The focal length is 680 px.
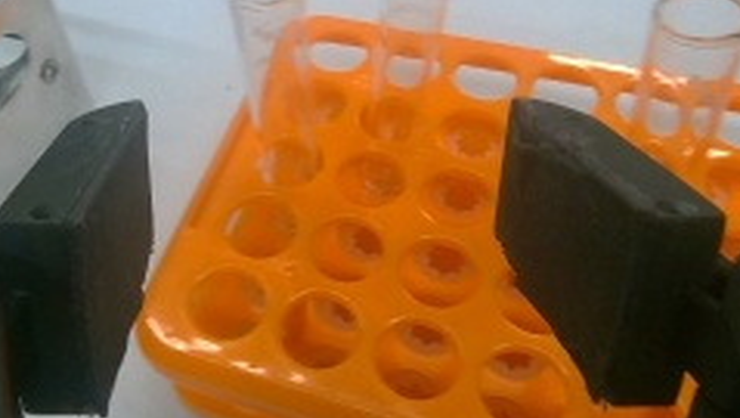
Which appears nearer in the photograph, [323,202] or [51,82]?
[323,202]

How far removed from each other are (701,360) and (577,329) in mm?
15

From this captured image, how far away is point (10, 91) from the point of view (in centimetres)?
19.9

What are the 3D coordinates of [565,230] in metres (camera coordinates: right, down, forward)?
(0.025, 0.003, 0.092)

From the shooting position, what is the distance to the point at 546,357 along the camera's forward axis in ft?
0.50

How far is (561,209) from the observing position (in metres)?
0.09

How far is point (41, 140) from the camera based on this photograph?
0.726ft

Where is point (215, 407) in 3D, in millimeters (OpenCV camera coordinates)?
(-39, 50, 170)

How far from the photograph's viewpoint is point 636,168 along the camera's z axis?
87 mm

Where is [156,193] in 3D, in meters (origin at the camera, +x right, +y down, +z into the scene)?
(-0.076, -0.005, 0.234)

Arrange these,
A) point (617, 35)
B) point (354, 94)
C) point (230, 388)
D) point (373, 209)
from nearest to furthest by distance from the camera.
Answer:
1. point (230, 388)
2. point (373, 209)
3. point (354, 94)
4. point (617, 35)

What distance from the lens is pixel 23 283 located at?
69mm

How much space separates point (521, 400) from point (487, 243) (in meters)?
0.04

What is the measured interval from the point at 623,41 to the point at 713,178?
4.59 inches

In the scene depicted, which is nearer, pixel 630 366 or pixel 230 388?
pixel 630 366

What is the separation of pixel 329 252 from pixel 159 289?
4.2 centimetres

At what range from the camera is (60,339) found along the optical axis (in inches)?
2.79

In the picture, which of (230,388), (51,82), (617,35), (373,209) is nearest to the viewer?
(230,388)

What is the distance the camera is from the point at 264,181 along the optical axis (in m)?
0.18

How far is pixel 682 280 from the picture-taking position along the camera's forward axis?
8.0cm

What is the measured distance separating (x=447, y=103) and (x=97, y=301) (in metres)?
0.14

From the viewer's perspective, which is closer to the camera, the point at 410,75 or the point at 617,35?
the point at 410,75
